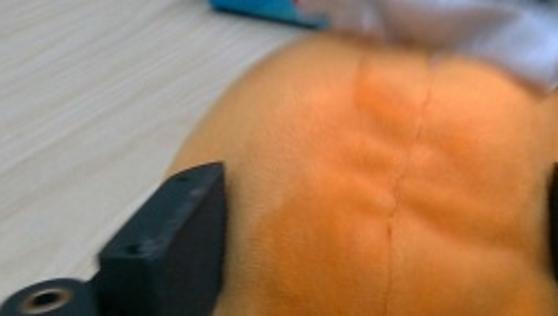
Work out how far the spot at (123, 81) is from the camera's viewpoint. Measure in cm. Answer in a sentence. The camera sees the spot at (123, 81) at a depth of 27.8 cm.
Need depth of the plush at (396, 263) from the camera. Measure in cm. Answer in a sentence. The z-distance from the camera to the plush at (396, 263) is 7.4 cm.
What's the 3D distance the spot at (312, 56) to the plush at (396, 263)? Measure in cm. Answer in a sentence. The 3D distance between the spot at (312, 56) and the plush at (396, 263) comes to 4.4 cm.
Tell me the distance from the viewpoint to the spot at (250, 170). Measure in cm. Answer in a sentence. Measured from the camera, the spot at (250, 170) is 8.9 cm away.
Between the spot at (474, 314) and the spot at (41, 105), what's the distance? Measure in cm. Answer in a sentence. Measured in 3D, the distance from the spot at (474, 314) to the spot at (41, 105) is 25.1 cm.
How much distance separates the camera from the spot at (312, 56)? Measure in cm. Answer in a sentence. As far as I can tell, the spot at (312, 56) is 9.5 cm from the camera.
What's the camera's distance to the spot at (474, 314)? Measure in cm. Answer in a sentence. The spot at (474, 314) lies at roughly 7.1 cm from the camera.
